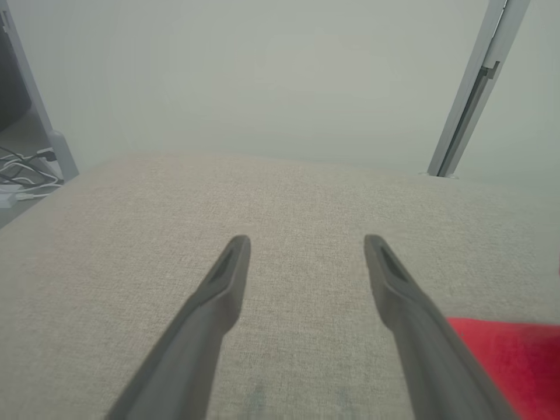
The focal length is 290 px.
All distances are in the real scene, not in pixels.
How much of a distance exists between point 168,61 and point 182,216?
50.4 centimetres

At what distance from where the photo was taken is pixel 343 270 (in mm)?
233

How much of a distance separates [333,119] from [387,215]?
0.418 metres

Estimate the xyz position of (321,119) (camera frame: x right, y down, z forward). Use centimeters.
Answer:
(9.6, -20.9, 66.2)

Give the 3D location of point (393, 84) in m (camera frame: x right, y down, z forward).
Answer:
(0.243, -0.269, 0.596)

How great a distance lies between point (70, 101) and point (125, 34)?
23.7 centimetres

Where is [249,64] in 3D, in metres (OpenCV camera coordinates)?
(-0.063, -0.309, 0.626)

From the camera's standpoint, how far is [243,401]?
0.514ft

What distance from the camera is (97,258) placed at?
0.818ft

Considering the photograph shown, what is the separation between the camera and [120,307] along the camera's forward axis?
0.682 ft

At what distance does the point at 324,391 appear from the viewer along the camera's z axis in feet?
0.522

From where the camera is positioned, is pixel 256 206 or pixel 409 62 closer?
pixel 256 206

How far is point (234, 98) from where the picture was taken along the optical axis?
2.203 feet

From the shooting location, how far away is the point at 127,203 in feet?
1.043

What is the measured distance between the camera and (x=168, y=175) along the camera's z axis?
1.226 feet

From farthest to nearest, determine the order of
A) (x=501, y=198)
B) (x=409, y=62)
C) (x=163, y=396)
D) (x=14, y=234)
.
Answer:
(x=409, y=62) → (x=501, y=198) → (x=14, y=234) → (x=163, y=396)

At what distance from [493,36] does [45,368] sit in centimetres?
80.0

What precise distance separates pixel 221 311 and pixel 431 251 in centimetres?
23.3

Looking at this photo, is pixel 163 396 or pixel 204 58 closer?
pixel 163 396

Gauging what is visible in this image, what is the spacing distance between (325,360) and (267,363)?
0.037m

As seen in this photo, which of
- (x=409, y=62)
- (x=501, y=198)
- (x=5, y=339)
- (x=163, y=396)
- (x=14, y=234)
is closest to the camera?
(x=163, y=396)

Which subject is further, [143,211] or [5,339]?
[143,211]

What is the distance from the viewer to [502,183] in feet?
2.205
